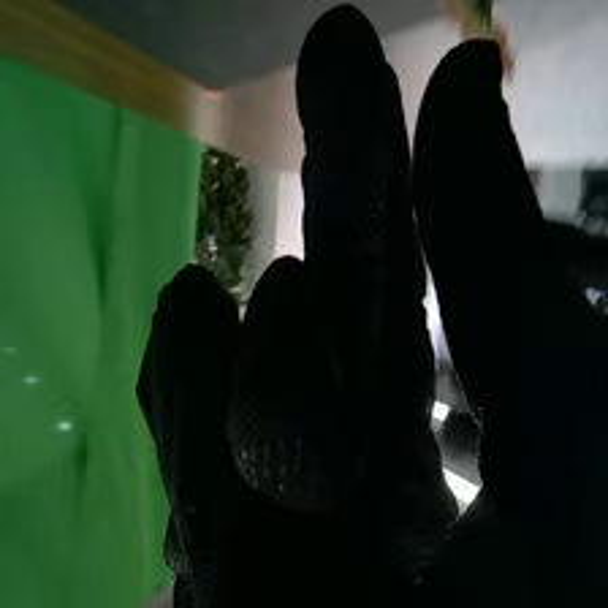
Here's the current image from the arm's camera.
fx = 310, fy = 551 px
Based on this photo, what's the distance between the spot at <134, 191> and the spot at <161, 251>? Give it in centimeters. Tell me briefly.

I'd say 15.8 cm.

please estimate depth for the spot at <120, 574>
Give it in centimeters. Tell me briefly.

116.7 cm or so.

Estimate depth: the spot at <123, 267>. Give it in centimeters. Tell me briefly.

Approximately 114.2 cm.

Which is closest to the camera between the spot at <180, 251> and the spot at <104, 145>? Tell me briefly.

The spot at <104, 145> sits closer.

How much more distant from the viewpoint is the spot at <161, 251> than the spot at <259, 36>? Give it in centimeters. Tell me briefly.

Looks like 102.8 cm.

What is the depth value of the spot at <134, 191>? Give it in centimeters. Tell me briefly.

115.4 cm or so.

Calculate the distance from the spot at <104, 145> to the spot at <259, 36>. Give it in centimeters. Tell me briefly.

About 113.4 cm apart.

